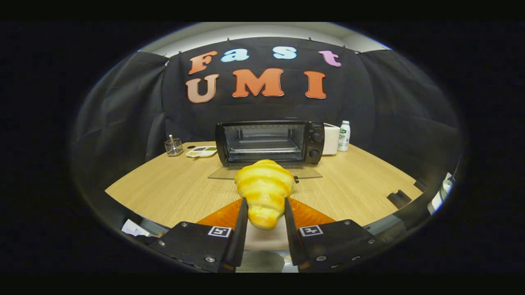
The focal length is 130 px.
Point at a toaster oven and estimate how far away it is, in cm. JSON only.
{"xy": [270, 142], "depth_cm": 53.6}
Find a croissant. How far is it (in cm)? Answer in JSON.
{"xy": [264, 192], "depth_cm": 13.5}
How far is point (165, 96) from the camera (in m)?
0.828
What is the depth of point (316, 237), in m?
0.062
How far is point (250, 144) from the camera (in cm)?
52.2
